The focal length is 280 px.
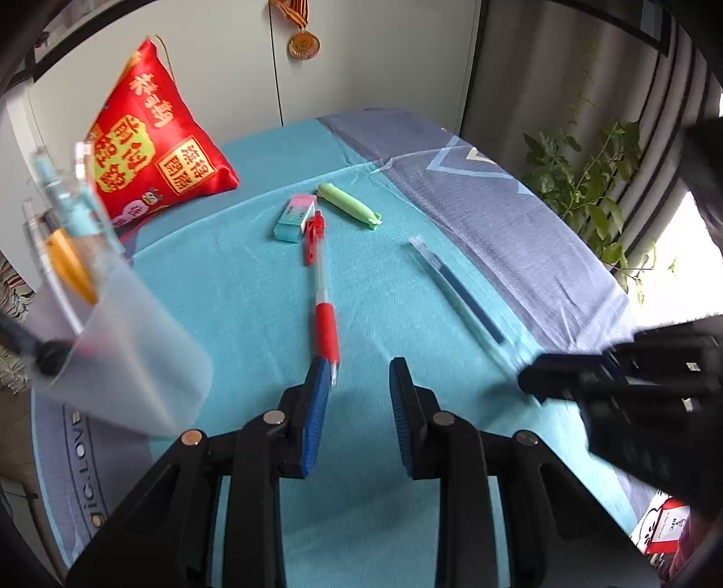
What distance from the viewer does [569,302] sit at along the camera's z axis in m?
0.173

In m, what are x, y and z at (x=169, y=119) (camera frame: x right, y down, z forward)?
(-0.170, -0.155, 0.162)

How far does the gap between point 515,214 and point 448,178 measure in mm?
76

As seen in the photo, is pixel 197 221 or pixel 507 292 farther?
pixel 197 221

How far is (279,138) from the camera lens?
1.001 ft

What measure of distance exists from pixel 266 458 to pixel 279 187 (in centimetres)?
23.5

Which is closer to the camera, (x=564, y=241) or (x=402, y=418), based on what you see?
(x=402, y=418)

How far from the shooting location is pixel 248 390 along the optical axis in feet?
0.452

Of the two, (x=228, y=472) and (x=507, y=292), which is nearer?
(x=228, y=472)

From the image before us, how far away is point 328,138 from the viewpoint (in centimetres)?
30.0

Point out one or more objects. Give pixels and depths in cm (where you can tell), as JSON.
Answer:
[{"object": "red pyramid-shaped cushion", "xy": [154, 149], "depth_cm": 16.1}, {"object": "translucent pen cup", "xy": [122, 358]}, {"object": "red pen", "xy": [323, 294], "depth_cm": 16.8}, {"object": "light green highlighter", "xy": [348, 206], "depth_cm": 21.1}]

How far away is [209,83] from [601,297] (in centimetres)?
65.9

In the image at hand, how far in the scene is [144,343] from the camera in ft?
0.273

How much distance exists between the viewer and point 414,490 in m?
0.109

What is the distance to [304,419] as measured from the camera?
0.257 feet

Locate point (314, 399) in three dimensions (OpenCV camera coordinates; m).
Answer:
(-0.017, 0.036, 0.091)

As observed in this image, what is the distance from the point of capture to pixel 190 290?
173mm

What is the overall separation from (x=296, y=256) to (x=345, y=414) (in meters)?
0.113
